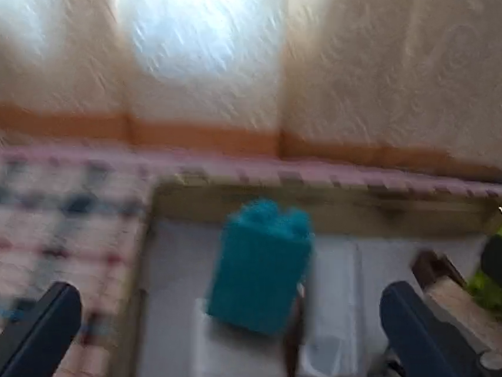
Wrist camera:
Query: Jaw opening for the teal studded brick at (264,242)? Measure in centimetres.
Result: approximately 3.0 centimetres
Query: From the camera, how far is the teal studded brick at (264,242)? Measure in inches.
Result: approximately 4.9 inches
